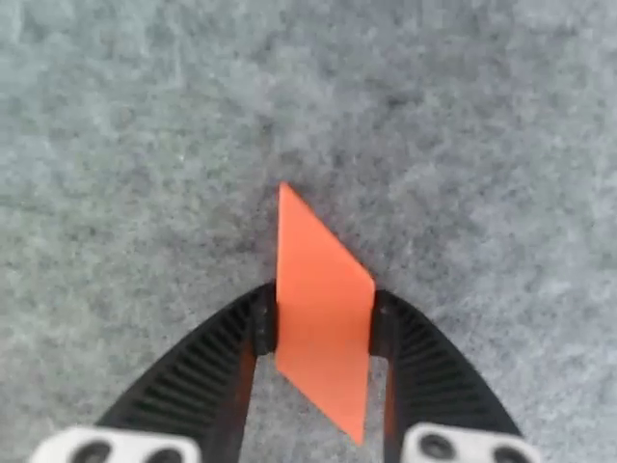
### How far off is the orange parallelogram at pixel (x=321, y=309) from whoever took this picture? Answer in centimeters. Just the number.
11.4

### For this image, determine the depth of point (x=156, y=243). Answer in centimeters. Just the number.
11.2

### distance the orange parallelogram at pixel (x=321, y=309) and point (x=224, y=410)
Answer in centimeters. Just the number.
3.9

